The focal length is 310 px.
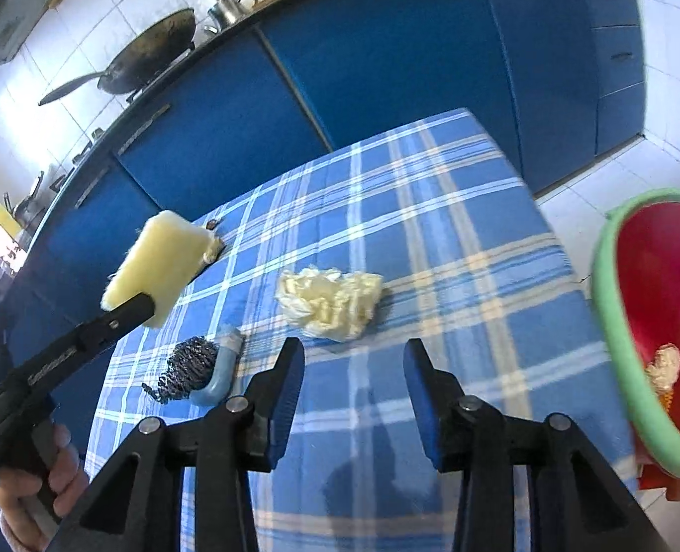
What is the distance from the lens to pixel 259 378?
9.5cm

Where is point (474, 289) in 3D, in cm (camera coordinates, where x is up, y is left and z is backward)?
(-0.9, -8.3, -17.6)

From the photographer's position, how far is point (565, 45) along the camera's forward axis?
449mm

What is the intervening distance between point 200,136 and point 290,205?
0.330 metres

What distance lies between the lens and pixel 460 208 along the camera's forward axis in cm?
21.8

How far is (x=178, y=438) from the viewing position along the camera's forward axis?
7.0cm

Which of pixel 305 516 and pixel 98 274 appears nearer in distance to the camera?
pixel 305 516

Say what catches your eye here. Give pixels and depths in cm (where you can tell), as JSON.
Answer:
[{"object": "white wall tiles", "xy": [124, 4]}, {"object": "checked tablecloth", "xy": [373, 476], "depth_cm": 13.7}]

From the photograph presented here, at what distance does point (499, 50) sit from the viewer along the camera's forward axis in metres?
0.468

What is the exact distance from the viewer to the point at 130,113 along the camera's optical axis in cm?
42.1

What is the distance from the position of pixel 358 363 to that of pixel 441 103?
596mm

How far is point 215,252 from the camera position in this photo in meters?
0.348

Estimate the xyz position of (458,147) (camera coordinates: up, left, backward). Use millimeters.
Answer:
(127, -117, -268)

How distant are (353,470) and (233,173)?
1.897 ft

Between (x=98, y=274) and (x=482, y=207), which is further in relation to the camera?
(x=98, y=274)

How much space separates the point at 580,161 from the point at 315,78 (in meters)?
0.884

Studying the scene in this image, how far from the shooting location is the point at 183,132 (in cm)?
48.6

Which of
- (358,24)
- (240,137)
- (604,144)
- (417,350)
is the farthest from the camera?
(604,144)
